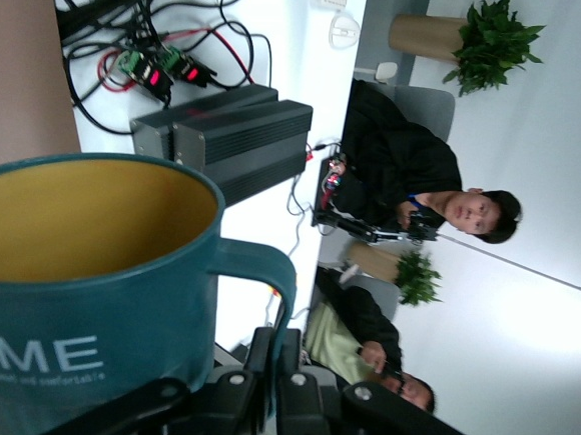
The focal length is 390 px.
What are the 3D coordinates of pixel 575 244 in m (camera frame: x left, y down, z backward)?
(-1.992, 0.189, -2.632)

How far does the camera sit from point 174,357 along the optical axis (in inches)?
4.39

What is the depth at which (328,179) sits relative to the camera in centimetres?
102.4

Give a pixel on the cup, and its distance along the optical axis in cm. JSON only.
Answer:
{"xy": [87, 295], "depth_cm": 8.6}

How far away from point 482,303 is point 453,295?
233 millimetres

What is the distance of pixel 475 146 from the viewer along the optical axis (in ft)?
9.15

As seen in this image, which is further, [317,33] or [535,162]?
[535,162]

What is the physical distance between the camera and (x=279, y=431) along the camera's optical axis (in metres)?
0.09

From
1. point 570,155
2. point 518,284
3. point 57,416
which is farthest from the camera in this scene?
point 518,284

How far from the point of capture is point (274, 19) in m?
0.66

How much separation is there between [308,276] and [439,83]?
7.330ft

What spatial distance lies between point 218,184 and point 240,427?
43.3 centimetres

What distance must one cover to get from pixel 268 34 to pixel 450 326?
10.920 feet

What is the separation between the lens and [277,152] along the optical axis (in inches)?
23.35

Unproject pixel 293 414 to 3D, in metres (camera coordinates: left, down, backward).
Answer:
(-0.001, 0.050, -0.098)

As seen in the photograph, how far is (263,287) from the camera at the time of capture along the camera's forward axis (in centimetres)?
99.1

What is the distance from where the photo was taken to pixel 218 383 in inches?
4.75

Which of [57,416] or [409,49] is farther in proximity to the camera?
[409,49]
